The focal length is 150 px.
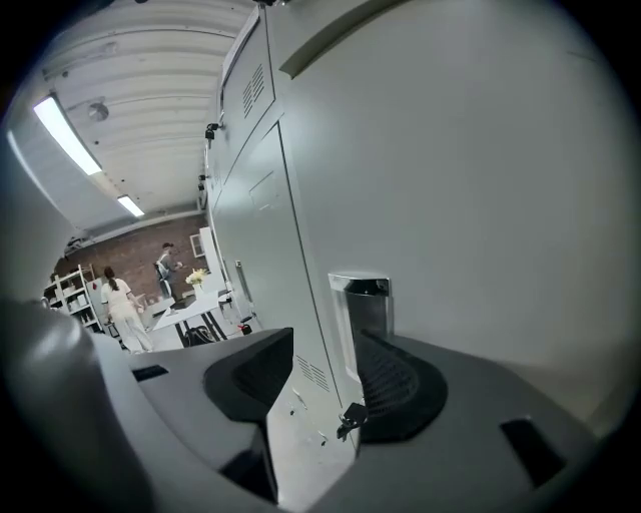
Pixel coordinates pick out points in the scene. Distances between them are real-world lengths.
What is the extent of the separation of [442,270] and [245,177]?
0.247 metres

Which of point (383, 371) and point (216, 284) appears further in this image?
point (216, 284)

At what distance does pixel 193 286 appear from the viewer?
137.9cm

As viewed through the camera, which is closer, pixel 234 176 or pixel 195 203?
pixel 234 176

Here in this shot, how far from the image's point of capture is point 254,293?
0.284 metres

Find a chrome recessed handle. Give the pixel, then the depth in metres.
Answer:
[362,311], 0.103 metres

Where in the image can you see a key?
[349, 422]

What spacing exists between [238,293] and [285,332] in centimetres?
45.5

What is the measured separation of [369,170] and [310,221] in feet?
0.196

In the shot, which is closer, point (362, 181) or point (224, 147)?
point (362, 181)

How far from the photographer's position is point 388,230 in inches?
3.02

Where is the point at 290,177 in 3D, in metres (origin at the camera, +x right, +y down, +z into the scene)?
(-0.028, -0.069, 0.123)

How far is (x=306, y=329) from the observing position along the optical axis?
17.9 centimetres

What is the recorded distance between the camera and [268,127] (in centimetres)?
12.9

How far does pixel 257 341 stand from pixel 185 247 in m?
5.235

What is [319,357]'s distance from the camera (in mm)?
181

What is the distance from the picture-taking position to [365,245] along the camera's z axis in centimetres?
8.9

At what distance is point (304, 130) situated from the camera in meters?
0.097

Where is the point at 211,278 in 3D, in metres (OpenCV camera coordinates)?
(-2.931, 0.581, 3.484)
